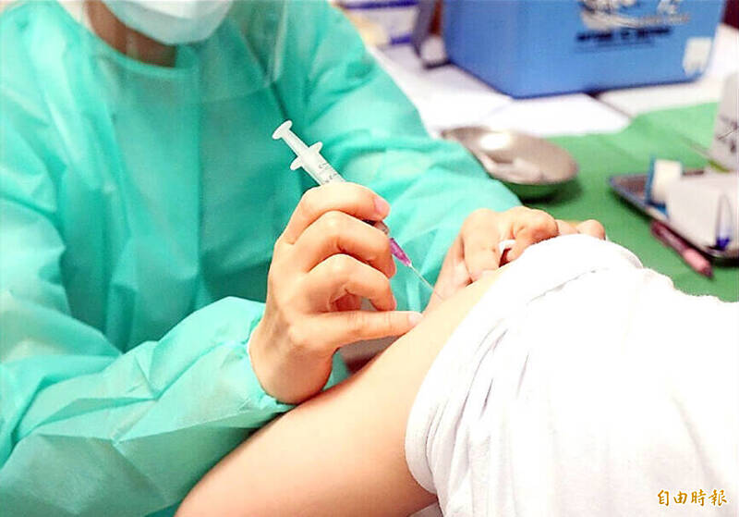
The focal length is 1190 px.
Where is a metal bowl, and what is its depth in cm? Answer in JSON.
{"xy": [517, 159], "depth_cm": 97.5}
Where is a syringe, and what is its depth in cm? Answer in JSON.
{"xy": [333, 176], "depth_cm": 62.8}
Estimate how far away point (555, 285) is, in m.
0.553
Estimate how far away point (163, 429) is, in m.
0.594
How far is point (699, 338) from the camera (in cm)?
51.0
